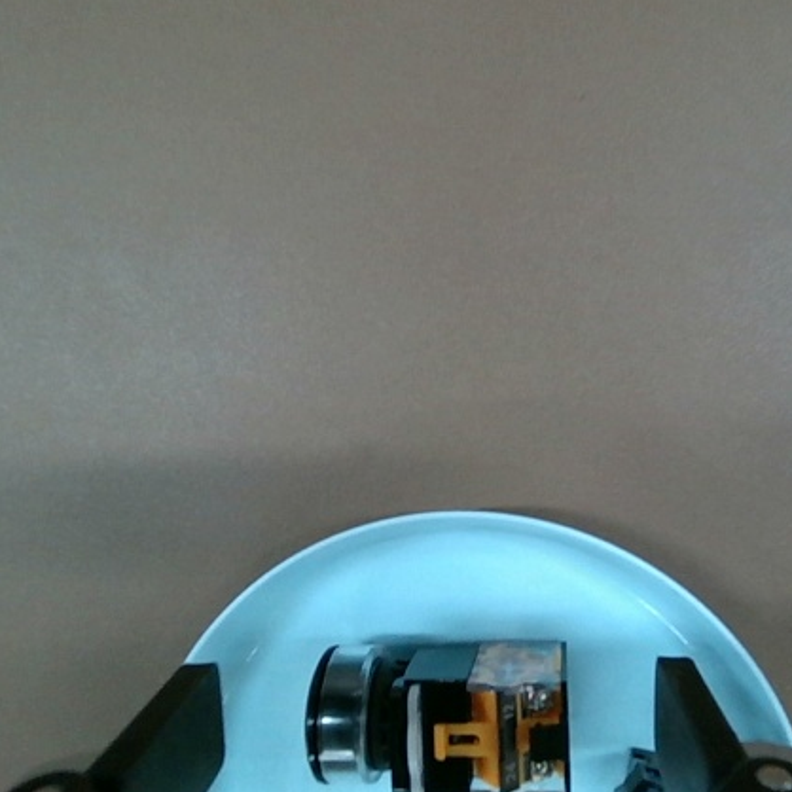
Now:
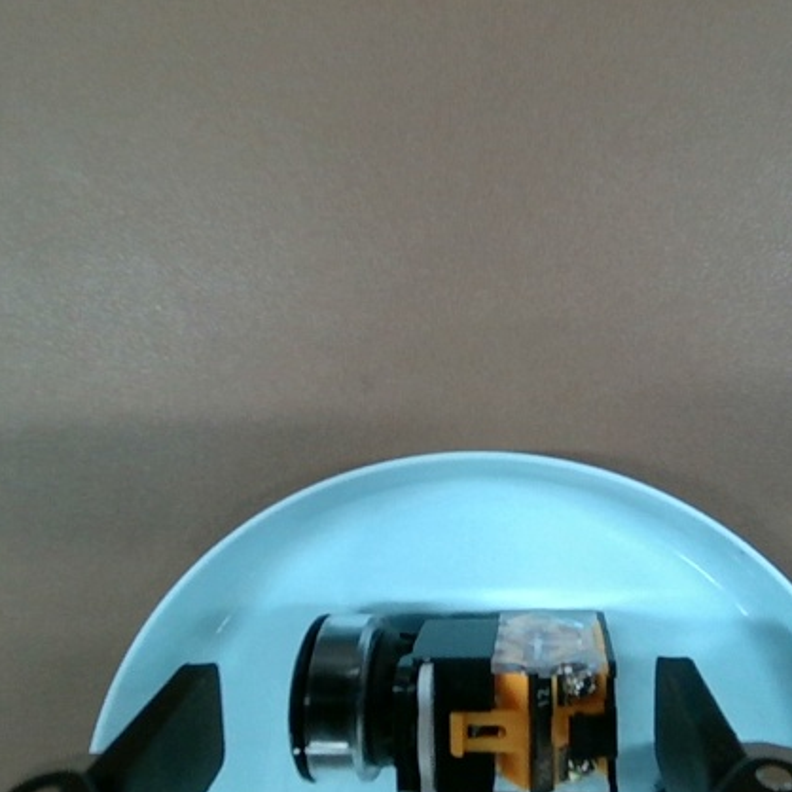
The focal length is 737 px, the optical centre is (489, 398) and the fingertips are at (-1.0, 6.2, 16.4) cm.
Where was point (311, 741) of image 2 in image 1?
[323, 750]
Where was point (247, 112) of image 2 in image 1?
[268, 232]
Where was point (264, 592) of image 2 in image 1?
[286, 627]
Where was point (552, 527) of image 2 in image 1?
[523, 571]
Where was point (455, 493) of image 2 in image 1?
[443, 544]
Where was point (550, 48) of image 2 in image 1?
[515, 176]
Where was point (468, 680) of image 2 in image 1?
[449, 698]
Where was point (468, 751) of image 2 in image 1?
[449, 756]
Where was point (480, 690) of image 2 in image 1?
[458, 706]
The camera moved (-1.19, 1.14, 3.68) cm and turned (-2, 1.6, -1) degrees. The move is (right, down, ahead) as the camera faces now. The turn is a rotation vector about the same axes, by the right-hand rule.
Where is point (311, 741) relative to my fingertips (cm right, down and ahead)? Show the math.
Same point in image 1: (323, 750)
Lens distortion: small
Without the rotation = (323, 750) rotated by (2, -1.6, 1) degrees = (298, 718)
Disparity in y = 718 − 741 = -23 px
Pixels from centre = 718 − 398 = 320 px
Depth = (focal length × move down − pixels from centre × move ahead) / disparity = (737 × 1.14 − 320 × 3.68) / (-23) = (840.18 − 1177.6) / (-23) = -337.42 / (-23) = 14.7 cm
Right of the camera = (x − centre x) × depth / focal length = (311 − 489) × 14.7 / 737 = -3.6 cm
Down from the camera = (y − centre y) × depth / focal length = (741 − 398) × 14.7 / 737 = 6.8 cm
Offset = (right, down, depth) − fingertips = (-3.6, 6.8, 14.7) − (-1.0, 6.2, 16.4) = (-2.6, 0.6, -1.7) cm
Would the fingertips close on that exact spot? maybe
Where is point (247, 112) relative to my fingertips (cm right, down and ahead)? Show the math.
Same point in image 1: (268, 232)
Lens distortion: small
Without the rotation = (268, 232) rotated by (2, -1.6, 1) degrees = (247, 199)
Disparity in y = 199 − 112 = 87 px
Pixels from centre = 199 − 398 = -199 px
Depth = (focal length × move down − pixels from centre × move ahead) / disparity = (737 × 1.14 − (-199) × 3.68) / 87 = (840.18 − (-732.32)) / 87 = 1572.5 / 87 = 18.1 cm
Right of the camera = (x − centre x) × depth / focal length = (247 − 489) × 18.1 / 737 = -5.9 cm
Down from the camera = (y − centre y) × depth / focal length = (112 − 398) × 18.1 / 737 = -7.0 cm
Offset = (right, down, depth) − fingertips = (-5.9, -7.0, 18.1) − (-1.0, 6.2, 16.4) = (-4.9, -13.2, 1.7) cm
Would the fingertips close on that exact spot? no
